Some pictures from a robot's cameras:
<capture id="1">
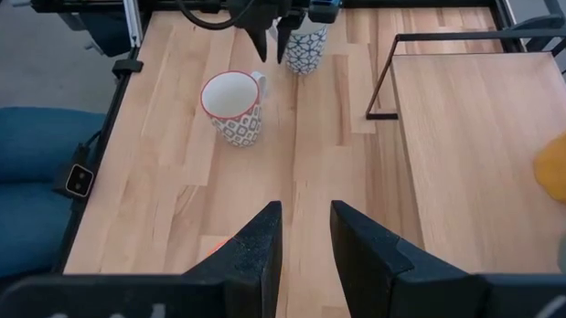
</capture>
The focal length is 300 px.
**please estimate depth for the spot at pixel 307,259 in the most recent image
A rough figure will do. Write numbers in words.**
Forty-two centimetres

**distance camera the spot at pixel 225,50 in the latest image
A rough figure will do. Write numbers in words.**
Sixty centimetres

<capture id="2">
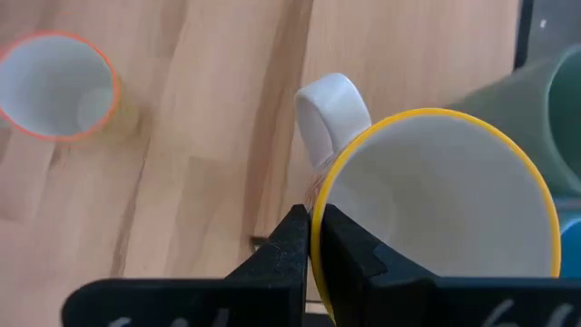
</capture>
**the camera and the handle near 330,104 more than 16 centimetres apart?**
No

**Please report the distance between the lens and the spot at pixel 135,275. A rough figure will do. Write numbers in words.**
Thirty-three centimetres

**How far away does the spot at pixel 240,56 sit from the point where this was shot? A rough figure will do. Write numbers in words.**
Thirty-seven centimetres

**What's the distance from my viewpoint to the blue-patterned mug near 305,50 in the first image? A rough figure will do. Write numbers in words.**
Fifty centimetres

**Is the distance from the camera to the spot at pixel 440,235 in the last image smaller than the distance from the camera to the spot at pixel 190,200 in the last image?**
Yes

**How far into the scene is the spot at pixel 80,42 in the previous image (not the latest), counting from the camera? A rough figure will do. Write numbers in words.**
One hundred eighty-one centimetres

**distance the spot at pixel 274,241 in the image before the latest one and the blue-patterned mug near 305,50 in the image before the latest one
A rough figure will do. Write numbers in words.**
Forty-seven centimetres

